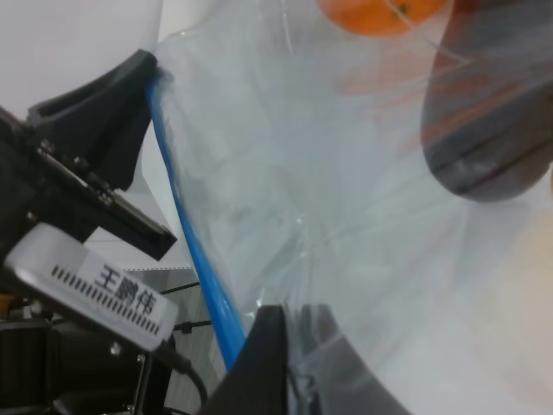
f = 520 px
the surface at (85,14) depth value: 84.4 cm
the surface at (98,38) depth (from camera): 87.1 cm
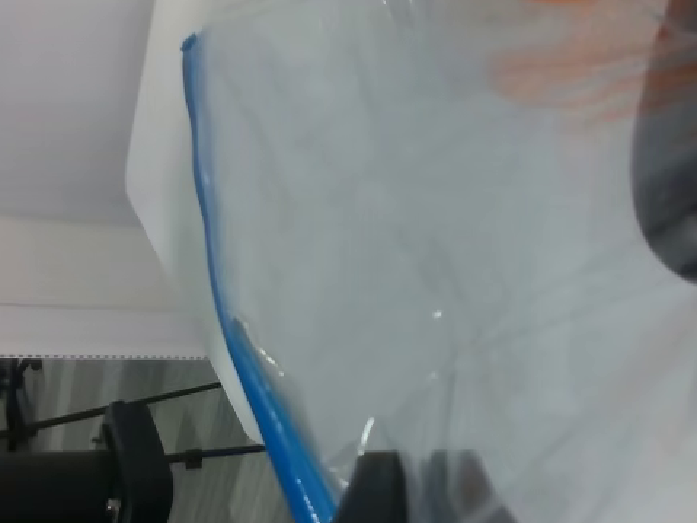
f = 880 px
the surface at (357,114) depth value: 48.0 cm
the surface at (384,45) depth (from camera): 46.8 cm
